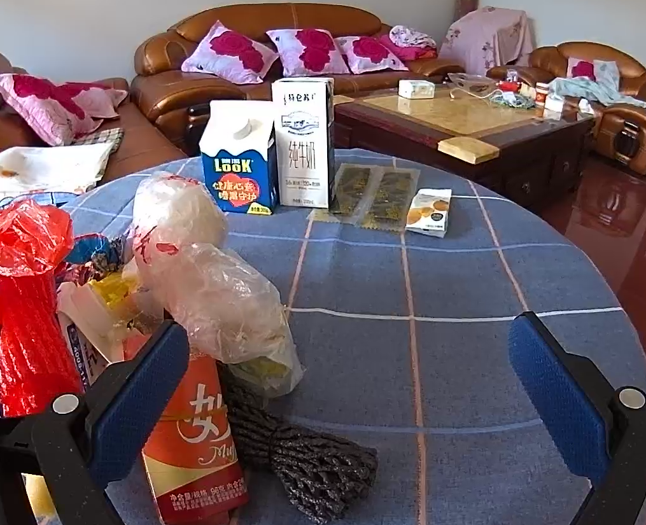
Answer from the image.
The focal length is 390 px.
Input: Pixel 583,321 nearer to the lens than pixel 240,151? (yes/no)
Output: yes
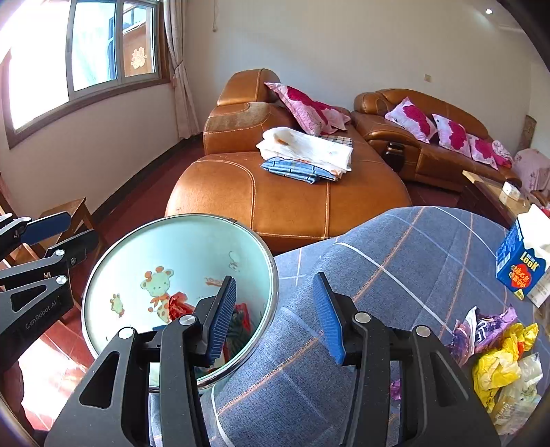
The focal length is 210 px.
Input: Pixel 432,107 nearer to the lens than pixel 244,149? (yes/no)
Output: no
